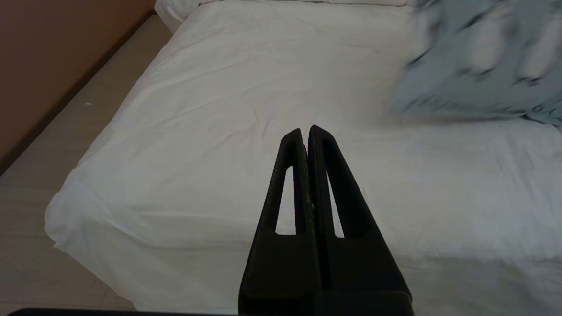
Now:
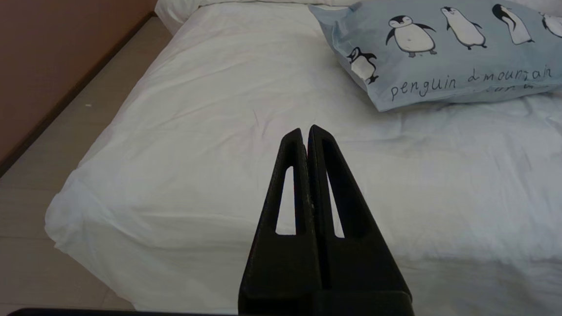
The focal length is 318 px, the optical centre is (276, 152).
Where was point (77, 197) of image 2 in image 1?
[76, 197]
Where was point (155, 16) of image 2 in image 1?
[155, 14]
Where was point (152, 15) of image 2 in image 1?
[152, 13]
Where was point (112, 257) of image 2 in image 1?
[111, 256]
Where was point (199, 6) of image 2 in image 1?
[199, 4]
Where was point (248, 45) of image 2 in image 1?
[248, 43]
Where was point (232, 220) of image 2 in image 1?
[232, 220]
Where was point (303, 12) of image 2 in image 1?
[304, 10]
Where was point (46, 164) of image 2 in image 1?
[46, 163]
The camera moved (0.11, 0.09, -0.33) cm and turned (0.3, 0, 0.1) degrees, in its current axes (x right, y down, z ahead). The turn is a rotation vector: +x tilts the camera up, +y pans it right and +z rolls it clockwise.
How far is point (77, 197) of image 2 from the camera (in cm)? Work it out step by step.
Match in image 1: (76, 197)
Lens distortion: small
With the camera's turn undone = (76, 197) rotated by (-0.3, 0, -0.1) degrees = (76, 199)
Parallax in y = 199 - 197 = 2 px, too small to triangulate
Estimated depth ~ 45.4 cm
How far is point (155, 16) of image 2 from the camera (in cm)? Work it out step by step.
Match in image 1: (155, 14)
Lens distortion: small
With the camera's turn undone = (155, 14) rotated by (-0.3, 0, -0.1) degrees = (155, 16)
Parallax in x = 155 - 155 = 0 px, too small to triangulate
Estimated depth ~ 236.4 cm
